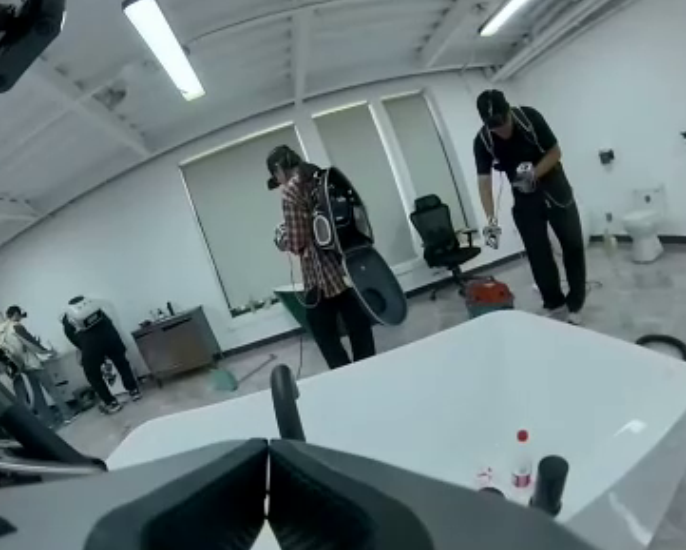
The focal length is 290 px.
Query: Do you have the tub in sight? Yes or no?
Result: yes
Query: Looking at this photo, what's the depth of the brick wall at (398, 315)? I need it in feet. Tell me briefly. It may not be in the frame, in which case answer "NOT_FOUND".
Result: NOT_FOUND
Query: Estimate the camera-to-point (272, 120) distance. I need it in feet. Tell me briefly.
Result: Approximately 10.6ft.
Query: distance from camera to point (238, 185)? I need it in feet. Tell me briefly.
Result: It's about 10.7ft away.
